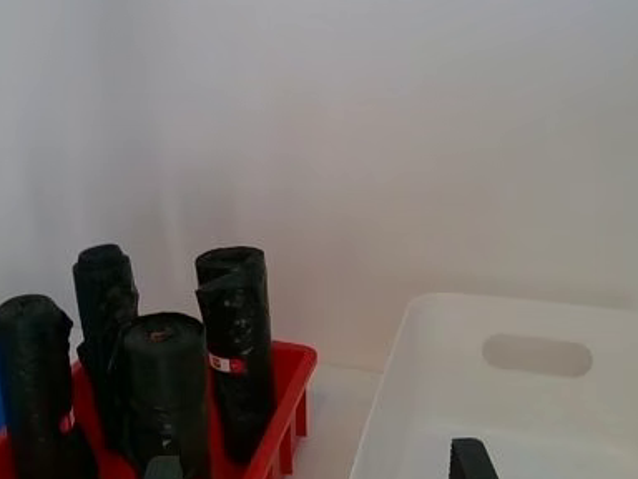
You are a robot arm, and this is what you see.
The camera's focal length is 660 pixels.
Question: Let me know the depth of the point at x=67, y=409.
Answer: Its depth is about 38.0 centimeters.

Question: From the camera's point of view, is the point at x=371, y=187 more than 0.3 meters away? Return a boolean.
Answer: True

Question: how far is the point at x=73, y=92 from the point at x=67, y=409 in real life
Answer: Roughly 32.6 centimeters in a straight line.

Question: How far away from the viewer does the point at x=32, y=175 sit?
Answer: About 63.6 centimeters from the camera.

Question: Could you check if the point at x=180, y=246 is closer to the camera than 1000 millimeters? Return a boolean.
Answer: True

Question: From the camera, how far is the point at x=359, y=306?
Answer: Around 59.6 centimeters.

